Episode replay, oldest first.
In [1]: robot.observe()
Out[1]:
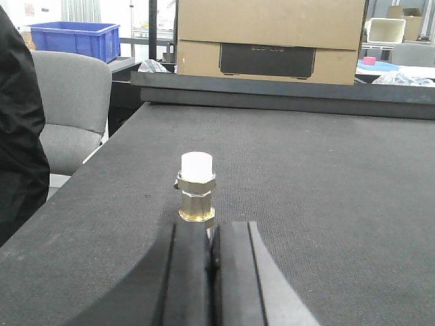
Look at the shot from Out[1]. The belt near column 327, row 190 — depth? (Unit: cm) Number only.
52.4
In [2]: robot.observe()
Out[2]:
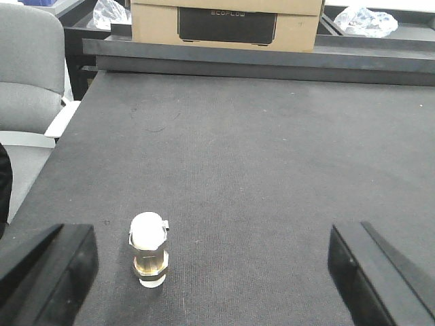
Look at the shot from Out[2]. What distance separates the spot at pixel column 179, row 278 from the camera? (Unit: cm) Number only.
41.2
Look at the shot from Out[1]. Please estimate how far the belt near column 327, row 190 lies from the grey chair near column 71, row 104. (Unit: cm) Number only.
94.3
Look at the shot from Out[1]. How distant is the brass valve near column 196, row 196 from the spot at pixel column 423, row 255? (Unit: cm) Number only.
25.2
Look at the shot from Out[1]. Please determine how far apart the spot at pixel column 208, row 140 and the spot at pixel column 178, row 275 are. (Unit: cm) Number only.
62.1
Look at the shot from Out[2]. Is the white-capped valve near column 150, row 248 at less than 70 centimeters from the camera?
yes
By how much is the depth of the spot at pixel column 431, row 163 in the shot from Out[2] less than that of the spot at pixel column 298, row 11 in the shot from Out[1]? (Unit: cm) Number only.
22.7
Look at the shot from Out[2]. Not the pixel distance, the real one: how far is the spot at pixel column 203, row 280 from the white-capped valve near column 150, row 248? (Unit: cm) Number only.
9.5
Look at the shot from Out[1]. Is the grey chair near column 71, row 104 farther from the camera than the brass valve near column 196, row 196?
yes
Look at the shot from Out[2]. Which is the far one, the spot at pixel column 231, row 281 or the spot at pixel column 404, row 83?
spot at pixel column 404, row 83
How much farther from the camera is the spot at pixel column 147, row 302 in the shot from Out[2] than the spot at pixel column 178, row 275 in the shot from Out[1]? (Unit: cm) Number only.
30.4
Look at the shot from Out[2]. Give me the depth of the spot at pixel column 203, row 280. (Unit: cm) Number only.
41.2
